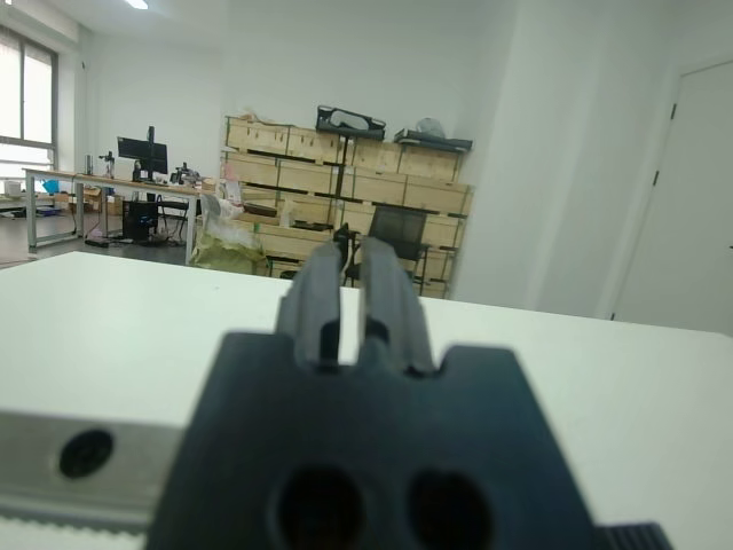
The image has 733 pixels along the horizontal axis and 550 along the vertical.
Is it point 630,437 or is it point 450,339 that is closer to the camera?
point 630,437

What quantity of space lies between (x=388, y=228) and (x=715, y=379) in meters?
1.945

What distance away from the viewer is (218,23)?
358.5cm

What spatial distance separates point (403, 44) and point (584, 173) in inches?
65.90

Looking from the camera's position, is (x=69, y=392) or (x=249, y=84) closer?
(x=69, y=392)

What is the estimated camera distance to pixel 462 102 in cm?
273.4

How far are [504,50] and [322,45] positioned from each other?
1.368 m

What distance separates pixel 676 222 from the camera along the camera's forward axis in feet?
6.397

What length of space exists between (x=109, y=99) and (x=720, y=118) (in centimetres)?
584.4

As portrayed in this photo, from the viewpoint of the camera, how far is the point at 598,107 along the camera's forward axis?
213.9cm

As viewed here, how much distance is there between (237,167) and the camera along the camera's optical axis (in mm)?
2667

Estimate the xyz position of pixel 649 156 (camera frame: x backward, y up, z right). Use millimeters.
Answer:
(-2142, 778, 1942)

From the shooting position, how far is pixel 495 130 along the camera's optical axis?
2233 millimetres

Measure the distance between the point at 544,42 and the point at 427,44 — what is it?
0.917m

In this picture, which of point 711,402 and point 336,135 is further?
point 336,135

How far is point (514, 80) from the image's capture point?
2152mm

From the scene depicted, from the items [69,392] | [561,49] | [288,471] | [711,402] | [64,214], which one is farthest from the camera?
[64,214]

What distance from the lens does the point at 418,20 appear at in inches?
102.96

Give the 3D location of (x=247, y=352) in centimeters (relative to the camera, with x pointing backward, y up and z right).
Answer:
(-6.1, -1.4, -1.8)

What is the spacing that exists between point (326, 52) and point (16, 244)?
3304 millimetres

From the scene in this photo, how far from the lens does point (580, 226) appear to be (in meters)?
2.292

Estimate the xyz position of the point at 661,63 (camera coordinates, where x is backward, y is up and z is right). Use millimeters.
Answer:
(-2060, 1359, 1987)

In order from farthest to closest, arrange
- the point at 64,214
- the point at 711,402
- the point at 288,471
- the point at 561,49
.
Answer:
the point at 64,214 → the point at 561,49 → the point at 711,402 → the point at 288,471
